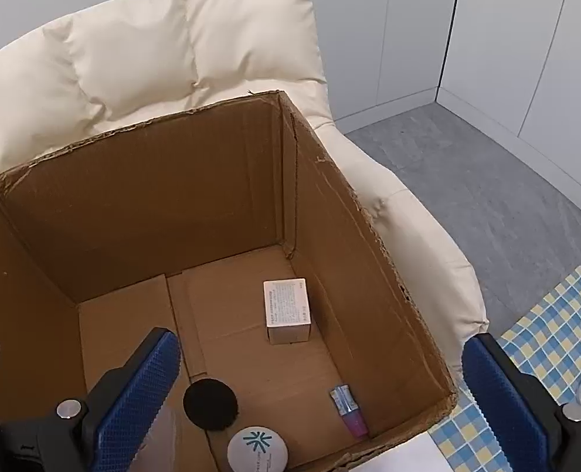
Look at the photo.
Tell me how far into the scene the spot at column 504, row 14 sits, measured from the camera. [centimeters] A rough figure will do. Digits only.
93
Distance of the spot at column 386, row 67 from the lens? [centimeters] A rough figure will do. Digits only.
117
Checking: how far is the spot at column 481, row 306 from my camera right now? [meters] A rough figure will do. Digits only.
0.29
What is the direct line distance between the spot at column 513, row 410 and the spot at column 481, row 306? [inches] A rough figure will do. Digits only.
10
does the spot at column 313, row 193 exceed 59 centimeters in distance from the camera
no
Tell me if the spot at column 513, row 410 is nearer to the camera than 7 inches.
yes
